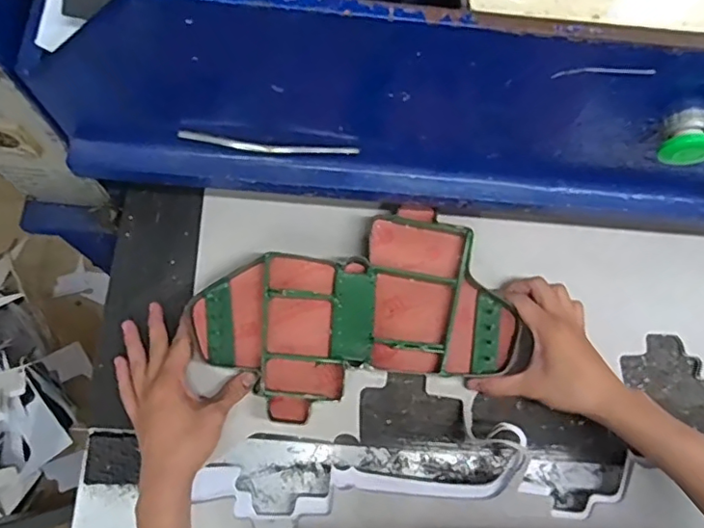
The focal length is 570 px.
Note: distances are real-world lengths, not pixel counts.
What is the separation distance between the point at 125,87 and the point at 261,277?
0.701 ft

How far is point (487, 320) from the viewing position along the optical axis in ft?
1.834

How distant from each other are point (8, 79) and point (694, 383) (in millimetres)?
681

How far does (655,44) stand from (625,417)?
1.016 ft

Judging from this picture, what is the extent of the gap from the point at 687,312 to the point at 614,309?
72 millimetres

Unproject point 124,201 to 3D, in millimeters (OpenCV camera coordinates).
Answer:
(-248, -68, 616)

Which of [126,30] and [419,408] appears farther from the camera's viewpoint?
[419,408]

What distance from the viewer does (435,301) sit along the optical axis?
1.843 feet

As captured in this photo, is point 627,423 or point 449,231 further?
point 449,231

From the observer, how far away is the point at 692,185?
19.28 inches

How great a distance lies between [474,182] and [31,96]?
370 mm

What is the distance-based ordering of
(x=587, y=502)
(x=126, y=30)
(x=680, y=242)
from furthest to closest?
(x=680, y=242) → (x=587, y=502) → (x=126, y=30)

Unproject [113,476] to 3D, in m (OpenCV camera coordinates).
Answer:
(-0.232, 0.206, 0.548)

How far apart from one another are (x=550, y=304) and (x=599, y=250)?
4.39 inches

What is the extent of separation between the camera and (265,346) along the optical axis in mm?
541

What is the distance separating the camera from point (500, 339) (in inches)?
21.82

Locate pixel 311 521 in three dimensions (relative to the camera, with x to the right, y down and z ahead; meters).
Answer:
(-0.040, 0.249, 0.545)

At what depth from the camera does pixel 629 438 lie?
484 mm

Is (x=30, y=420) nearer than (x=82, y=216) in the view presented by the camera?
No

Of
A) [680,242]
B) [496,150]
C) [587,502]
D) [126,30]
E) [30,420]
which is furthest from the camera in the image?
[30,420]

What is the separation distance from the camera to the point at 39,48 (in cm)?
41.3

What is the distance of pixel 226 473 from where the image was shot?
0.554m

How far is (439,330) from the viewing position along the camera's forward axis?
0.558m
